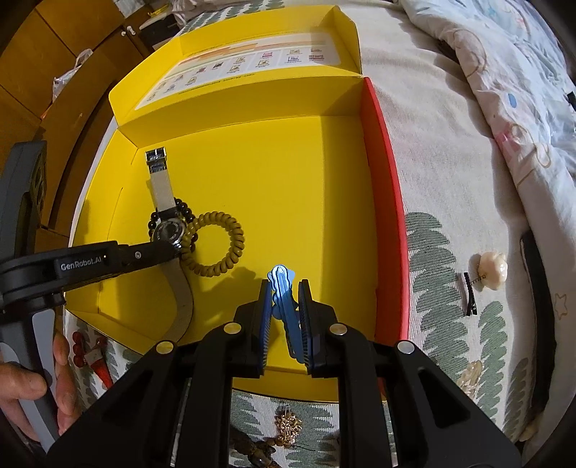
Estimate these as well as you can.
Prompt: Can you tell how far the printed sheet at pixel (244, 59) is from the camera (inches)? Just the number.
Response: 8.8

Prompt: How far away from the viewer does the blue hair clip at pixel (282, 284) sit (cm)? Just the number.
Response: 11.4

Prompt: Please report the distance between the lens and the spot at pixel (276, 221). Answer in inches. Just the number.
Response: 7.3

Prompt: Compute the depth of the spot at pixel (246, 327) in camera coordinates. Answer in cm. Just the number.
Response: 7.7

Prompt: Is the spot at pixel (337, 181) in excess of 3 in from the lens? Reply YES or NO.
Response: YES

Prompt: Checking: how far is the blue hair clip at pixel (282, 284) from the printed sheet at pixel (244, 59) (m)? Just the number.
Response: 0.278

